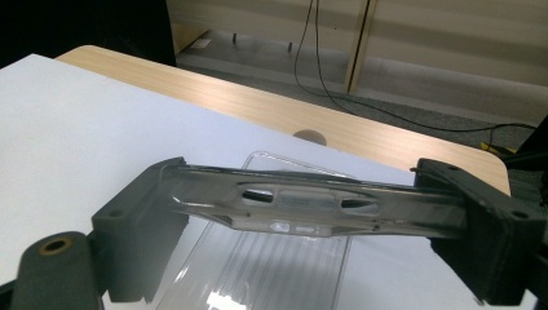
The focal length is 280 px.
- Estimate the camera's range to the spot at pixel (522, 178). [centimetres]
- Approx. 111.2 cm
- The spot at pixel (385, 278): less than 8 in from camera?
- No
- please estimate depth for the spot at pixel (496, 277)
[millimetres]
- Approx. 68 mm
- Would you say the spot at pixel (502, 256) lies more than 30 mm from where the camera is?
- Yes
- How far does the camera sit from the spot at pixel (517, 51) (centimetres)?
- Approx. 111.1 cm
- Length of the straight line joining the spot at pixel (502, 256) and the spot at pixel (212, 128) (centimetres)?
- Approx. 34.9 cm
